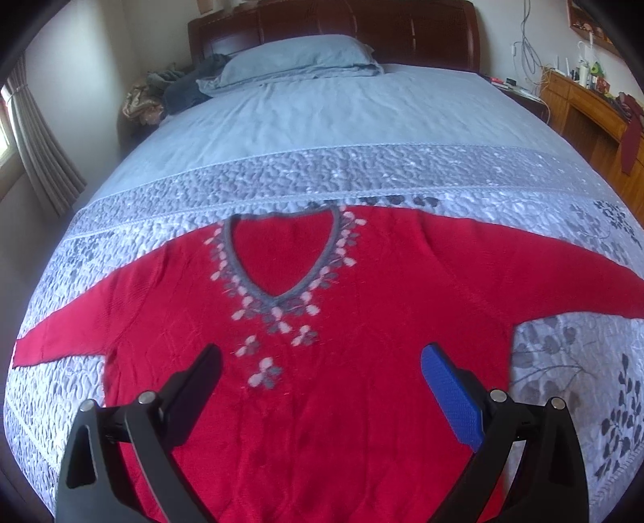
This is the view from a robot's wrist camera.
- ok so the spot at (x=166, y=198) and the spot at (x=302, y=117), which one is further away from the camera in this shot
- Of the spot at (x=166, y=198) and the spot at (x=302, y=117), the more distant from the viewpoint is the spot at (x=302, y=117).
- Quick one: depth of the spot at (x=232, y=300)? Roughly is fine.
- Looking through the camera, the spot at (x=232, y=300) is about 10 in away.
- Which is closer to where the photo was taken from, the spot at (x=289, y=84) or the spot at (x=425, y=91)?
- Comparing the spot at (x=289, y=84) with the spot at (x=425, y=91), the nearer to the camera is the spot at (x=425, y=91).
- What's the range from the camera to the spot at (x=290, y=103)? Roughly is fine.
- The distance from the camera to the spot at (x=290, y=103) is 24 in.
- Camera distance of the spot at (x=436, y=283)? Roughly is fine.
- The distance from the camera to the spot at (x=436, y=283) comes out to 9 in.
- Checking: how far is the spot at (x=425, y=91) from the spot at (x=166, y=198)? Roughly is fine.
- The spot at (x=425, y=91) and the spot at (x=166, y=198) are 32 in apart.
